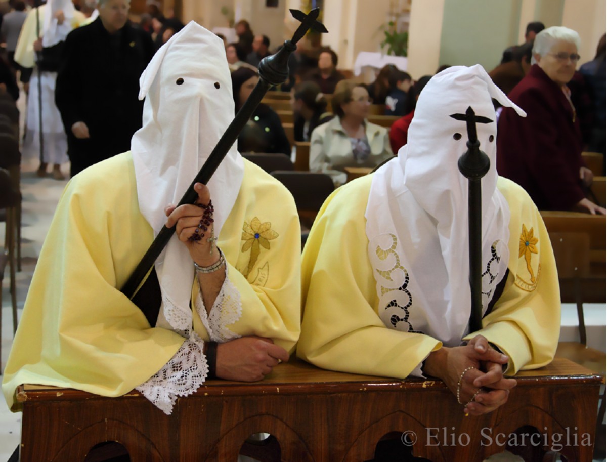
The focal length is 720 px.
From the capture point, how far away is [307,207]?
169 inches

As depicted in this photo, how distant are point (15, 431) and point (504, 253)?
85.7 inches

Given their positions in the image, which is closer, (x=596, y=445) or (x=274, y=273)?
(x=274, y=273)

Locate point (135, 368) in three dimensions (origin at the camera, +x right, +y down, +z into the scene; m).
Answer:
(-0.45, 0.37, 1.96)

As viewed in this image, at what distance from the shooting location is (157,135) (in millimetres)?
2096

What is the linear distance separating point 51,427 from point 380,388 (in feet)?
2.96

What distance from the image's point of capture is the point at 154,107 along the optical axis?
2.08m

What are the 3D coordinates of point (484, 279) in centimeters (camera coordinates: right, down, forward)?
(58, 16, 233)

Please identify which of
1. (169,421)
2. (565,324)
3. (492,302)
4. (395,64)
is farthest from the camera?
(395,64)

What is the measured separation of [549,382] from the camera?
86.0 inches

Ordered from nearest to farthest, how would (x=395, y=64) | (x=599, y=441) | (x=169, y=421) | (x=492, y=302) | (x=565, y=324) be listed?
1. (x=169, y=421)
2. (x=492, y=302)
3. (x=599, y=441)
4. (x=565, y=324)
5. (x=395, y=64)

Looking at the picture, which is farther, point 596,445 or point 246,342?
point 596,445

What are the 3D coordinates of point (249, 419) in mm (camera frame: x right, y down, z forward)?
(-151, 526, 2023)

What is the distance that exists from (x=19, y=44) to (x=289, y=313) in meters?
6.03

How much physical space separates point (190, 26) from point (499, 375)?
1.33 meters

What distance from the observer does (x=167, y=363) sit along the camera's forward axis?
2010 millimetres

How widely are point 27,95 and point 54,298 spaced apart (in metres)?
5.95

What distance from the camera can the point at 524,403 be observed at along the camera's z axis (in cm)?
219

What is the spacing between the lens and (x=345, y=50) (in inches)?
423

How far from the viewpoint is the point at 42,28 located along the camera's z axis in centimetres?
681

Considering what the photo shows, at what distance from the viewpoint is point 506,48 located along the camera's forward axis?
316 inches

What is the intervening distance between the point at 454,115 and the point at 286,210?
2.26ft

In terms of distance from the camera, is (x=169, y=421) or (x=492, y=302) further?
(x=492, y=302)
